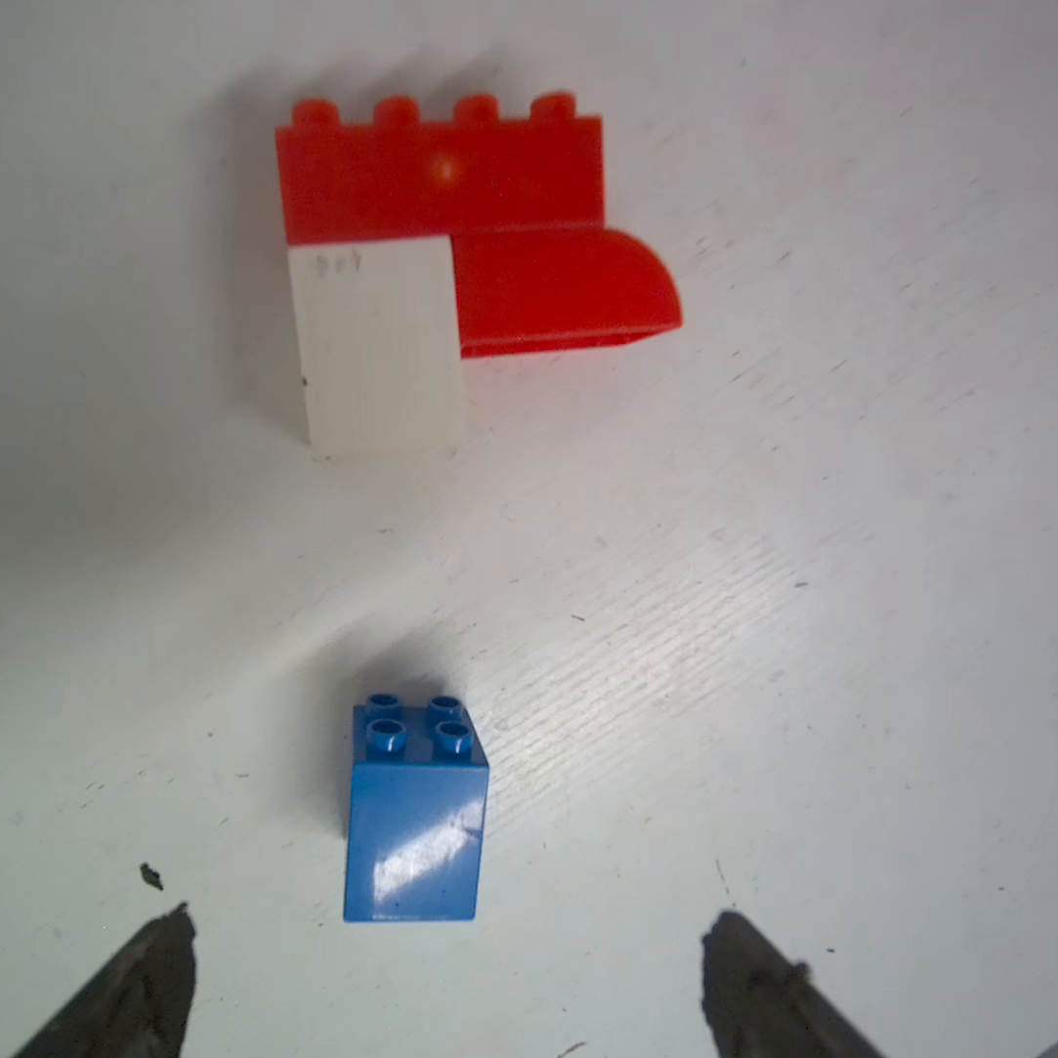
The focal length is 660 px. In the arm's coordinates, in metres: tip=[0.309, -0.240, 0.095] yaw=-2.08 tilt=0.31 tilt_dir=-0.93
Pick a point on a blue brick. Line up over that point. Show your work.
Blue brick: at (414, 813)
Where the gripper would land: (420, 773)
Offset right in the image ~ -0.002 m
Offset up in the image ~ -0.009 m
Image right, in the arm's axes = (cos(yaw), sin(yaw)) = (cos(-2.08), sin(-2.08)) = (-0.487, -0.873)
Image up, in the arm's axes = (-sin(yaw), cos(yaw)) = (0.873, -0.487)
Move = offset right * image right + offset up * image up = -0.002 * (-0.487, -0.873) + (-0.009) * (0.873, -0.487) = (-0.007, 0.006) m
Goal = tip + move = (0.309, -0.240) + (-0.007, 0.006) = (0.302, -0.234) m
Distance to move = sqrt((-0.007)**2 + 0.006**2) = 0.009 m
Lined up before moving (within 0.02 m)? 0.009 < 0.02, so yes
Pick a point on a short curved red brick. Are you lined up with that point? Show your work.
Short curved red brick: at (561, 295)
Where the gripper would land: (420, 773)
Offset right in the image ~ 0.030 m
Offset up in the image ~ 0.096 m
Image right, in the arm's axes = (cos(yaw), sin(yaw)) = (cos(-2.08), sin(-2.08)) = (-0.487, -0.873)
Image up, in the arm's axes = (-sin(yaw), cos(yaw)) = (0.873, -0.487)
Move = offset right * image right + offset up * image up = 0.030 * (-0.487, -0.873) + 0.096 * (0.873, -0.487) = (0.069, -0.073) m
Goal = tip + move = (0.309, -0.240) + (0.069, -0.073) = (0.378, -0.313) m
Distance to move = sqrt(0.069**2 + (-0.073)**2) = 0.100 m
Lined up (within 0.02 m)? 0.100 >= 0.02, so no
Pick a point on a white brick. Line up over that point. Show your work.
White brick: at (375, 349)
Where the gripper would land: (420, 773)
Offset right in the image ~ -0.008 m
Offset up in the image ~ 0.085 m
Image right, in the arm's axes = (cos(yaw), sin(yaw)) = (cos(-2.08), sin(-2.08)) = (-0.487, -0.873)
Image up, in the arm's axes = (-sin(yaw), cos(yaw)) = (0.873, -0.487)
Move = offset right * image right + offset up * image up = -0.008 * (-0.487, -0.873) + 0.085 * (0.873, -0.487) = (0.078, -0.034) m
Goal = tip + move = (0.309, -0.240) + (0.078, -0.034) = (0.387, -0.274) m
Distance to move = sqrt(0.078**2 + (-0.034)**2) = 0.085 m
Lined up before moving (within 0.02 m)? 0.085 >= 0.02, so no
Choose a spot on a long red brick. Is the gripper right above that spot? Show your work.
Long red brick: at (439, 178)
Where the gripper would land: (420, 773)
Offset right in the image ~ 0.005 m
Offset up in the image ~ 0.115 m
Image right, in the arm's axes = (cos(yaw), sin(yaw)) = (cos(-2.08), sin(-2.08)) = (-0.487, -0.873)
Image up, in the arm's axes = (-sin(yaw), cos(yaw)) = (0.873, -0.487)
Move = offset right * image right + offset up * image up = 0.005 * (-0.487, -0.873) + 0.115 * (0.873, -0.487) = (0.098, -0.060) m
Goal = tip + move = (0.309, -0.240) + (0.098, -0.060) = (0.407, -0.300) m
Distance to move = sqrt(0.098**2 + (-0.060)**2) = 0.115 m
Lined up (within 0.02 m)? 0.115 >= 0.02, so no
